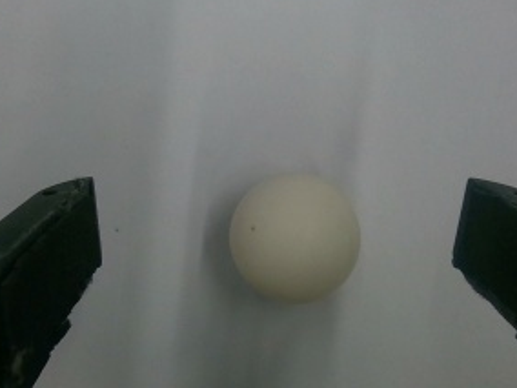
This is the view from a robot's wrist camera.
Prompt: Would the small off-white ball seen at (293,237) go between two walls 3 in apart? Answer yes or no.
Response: Yes.

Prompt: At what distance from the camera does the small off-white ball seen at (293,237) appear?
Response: 4 in.

